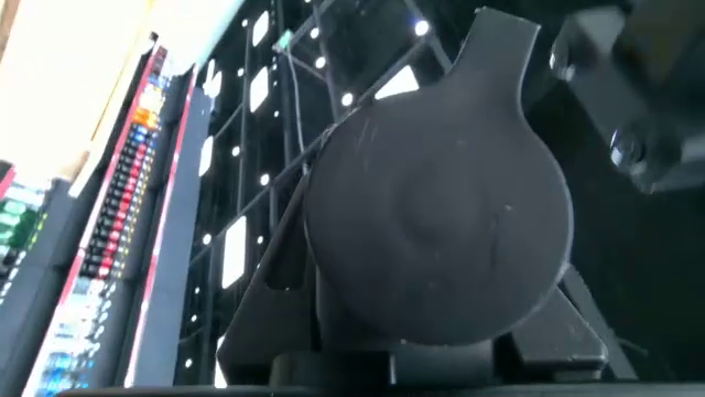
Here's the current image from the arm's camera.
Between the spot at column 51, row 118 and the spot at column 585, row 49, the one closer to the camera is the spot at column 585, row 49.
The spot at column 622, row 127 has a depth from the camera of 6.9 in.
The spot at column 629, row 51 appears at a camera distance of 6.8 in.
The photo places the spot at column 624, row 129 at a depth of 6.9 in.
The range from the camera to the spot at column 40, row 120 is 26.1 in.
The photo places the spot at column 664, row 93 at a depth of 6.2 in.
The straight-line distance between the spot at column 585, row 49 and the spot at column 51, row 118 is 32.9 in.
